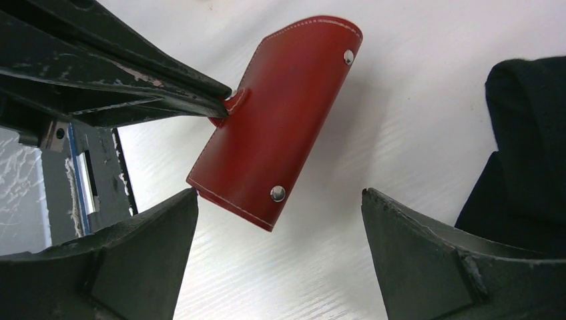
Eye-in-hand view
Question: Looking at this shot, are the fingertips on the right side of the red wallet at (242, 177)?
Answer: Yes.

Question: Is the silver stud at (277, 191) located at a straight-line distance of at most 0.01 meters from the gripper's fingertips?
Answer: No.

